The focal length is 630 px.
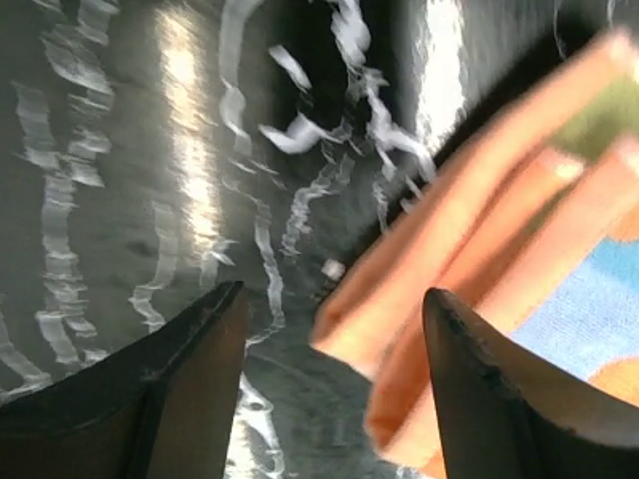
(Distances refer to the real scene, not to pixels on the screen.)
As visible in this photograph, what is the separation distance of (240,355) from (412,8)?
10.6 cm

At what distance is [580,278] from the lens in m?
0.19

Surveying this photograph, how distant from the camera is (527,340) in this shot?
19.5cm

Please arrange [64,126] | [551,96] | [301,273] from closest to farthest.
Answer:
[551,96]
[64,126]
[301,273]

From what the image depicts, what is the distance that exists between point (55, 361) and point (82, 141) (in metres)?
0.09

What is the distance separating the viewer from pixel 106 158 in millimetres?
196

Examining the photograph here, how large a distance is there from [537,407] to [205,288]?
15.5 cm

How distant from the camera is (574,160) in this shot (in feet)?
0.58

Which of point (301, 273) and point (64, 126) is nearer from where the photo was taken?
point (64, 126)

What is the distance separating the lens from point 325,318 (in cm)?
20.8

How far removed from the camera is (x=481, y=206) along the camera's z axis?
0.19 metres

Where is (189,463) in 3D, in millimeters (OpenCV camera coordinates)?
(-20, 35, 98)

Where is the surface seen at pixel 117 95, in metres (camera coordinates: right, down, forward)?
(-0.060, -0.043, 0.187)

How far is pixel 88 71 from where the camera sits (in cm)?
18.4

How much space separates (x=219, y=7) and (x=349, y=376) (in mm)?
135

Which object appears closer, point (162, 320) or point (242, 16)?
point (242, 16)

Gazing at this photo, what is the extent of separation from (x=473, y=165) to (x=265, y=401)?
120mm

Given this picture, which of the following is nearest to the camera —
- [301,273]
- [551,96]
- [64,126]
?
[551,96]

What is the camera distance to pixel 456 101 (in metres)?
0.18

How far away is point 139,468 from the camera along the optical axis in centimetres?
7.5

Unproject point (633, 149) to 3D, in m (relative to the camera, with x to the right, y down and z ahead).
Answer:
(0.088, -0.025, 0.169)

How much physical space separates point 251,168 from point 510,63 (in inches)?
3.32

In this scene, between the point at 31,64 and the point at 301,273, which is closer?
the point at 31,64
